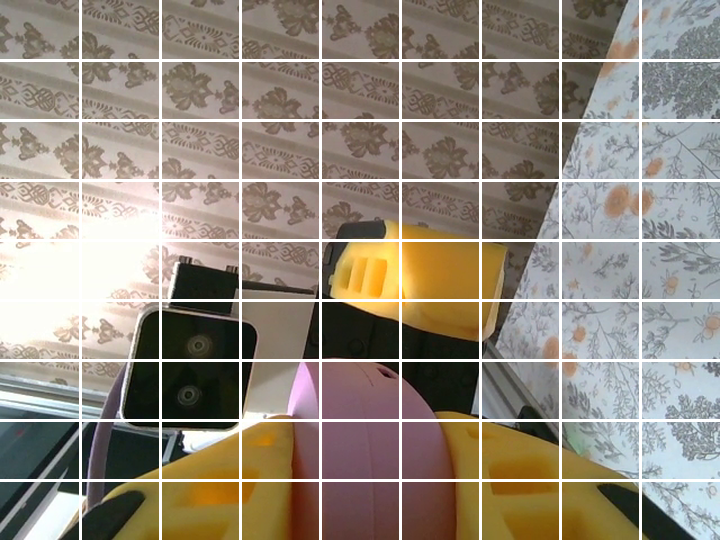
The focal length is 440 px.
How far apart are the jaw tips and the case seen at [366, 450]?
23 millimeters
